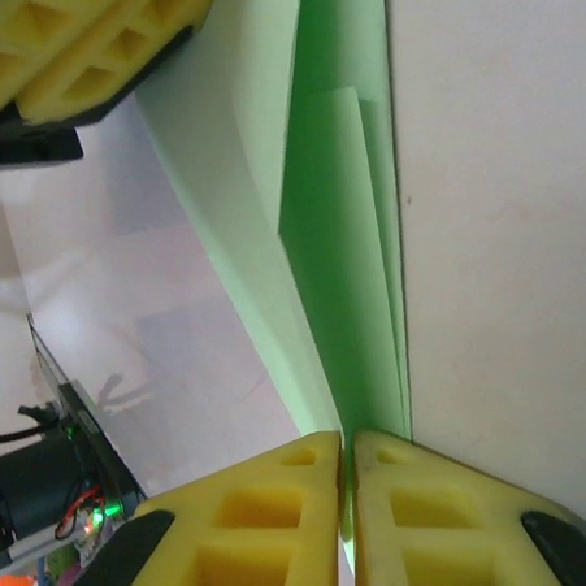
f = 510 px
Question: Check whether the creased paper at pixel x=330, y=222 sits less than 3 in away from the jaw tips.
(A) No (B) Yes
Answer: (B) Yes

